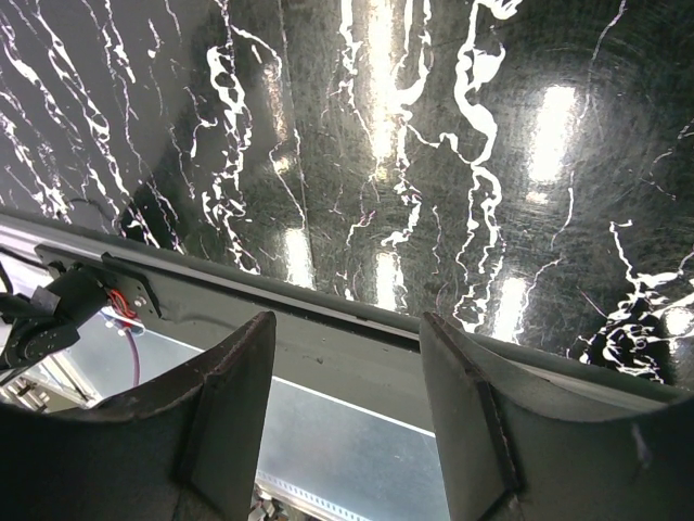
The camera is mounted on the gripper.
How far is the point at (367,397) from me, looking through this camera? 459 mm.
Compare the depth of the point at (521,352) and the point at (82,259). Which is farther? The point at (82,259).
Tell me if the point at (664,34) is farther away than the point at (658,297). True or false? False.
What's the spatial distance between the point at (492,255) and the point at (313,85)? 162 mm.
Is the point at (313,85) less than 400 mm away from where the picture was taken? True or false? True.
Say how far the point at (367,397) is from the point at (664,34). 387 mm.
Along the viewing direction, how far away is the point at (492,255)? 289 mm.
